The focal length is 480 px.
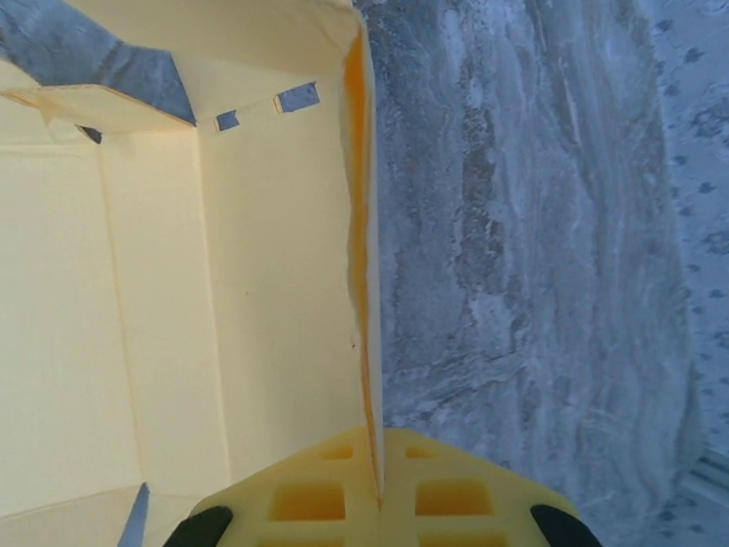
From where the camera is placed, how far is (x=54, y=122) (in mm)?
180

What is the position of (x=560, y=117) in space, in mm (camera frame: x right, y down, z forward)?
(136, -108, 328)

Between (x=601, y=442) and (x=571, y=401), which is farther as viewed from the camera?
(x=601, y=442)

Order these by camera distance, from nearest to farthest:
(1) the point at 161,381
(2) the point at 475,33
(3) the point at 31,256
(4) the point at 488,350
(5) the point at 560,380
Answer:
1. (3) the point at 31,256
2. (1) the point at 161,381
3. (2) the point at 475,33
4. (4) the point at 488,350
5. (5) the point at 560,380

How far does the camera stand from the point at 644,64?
14.51 inches

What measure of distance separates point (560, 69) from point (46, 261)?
0.318 meters

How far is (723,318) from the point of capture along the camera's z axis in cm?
47.4

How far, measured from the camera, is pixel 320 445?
8.4 cm

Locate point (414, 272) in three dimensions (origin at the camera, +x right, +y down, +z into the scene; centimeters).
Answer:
(2.9, 0.0, 28.4)

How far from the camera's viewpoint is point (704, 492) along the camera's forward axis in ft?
1.864

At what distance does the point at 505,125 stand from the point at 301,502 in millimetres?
281

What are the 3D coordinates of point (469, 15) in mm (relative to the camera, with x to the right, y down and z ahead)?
(61, -149, 274)

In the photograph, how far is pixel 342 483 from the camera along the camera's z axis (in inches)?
2.81

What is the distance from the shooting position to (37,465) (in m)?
0.193

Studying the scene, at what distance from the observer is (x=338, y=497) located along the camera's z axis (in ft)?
0.236

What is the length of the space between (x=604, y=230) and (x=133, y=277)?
1.105 feet

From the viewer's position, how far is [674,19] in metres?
0.370

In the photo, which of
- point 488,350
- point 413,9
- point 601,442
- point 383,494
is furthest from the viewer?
point 601,442

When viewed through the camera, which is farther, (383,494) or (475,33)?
(475,33)

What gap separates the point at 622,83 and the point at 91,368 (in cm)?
39.3

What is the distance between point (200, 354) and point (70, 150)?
0.097 m

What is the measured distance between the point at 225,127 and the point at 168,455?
0.476 ft
